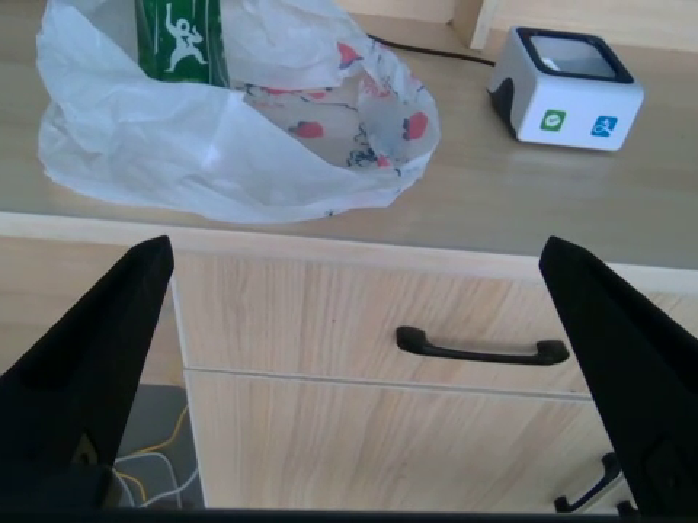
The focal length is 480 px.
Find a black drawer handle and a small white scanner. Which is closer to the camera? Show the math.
Black drawer handle: pixel (483, 356), depth ≈ 33.6 cm
Small white scanner: pixel (564, 87), depth ≈ 37.9 cm
Depths: 33.6 < 37.9
Closer to the camera: black drawer handle
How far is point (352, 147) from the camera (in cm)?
37.1
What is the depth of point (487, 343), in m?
0.35
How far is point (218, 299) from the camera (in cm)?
32.7
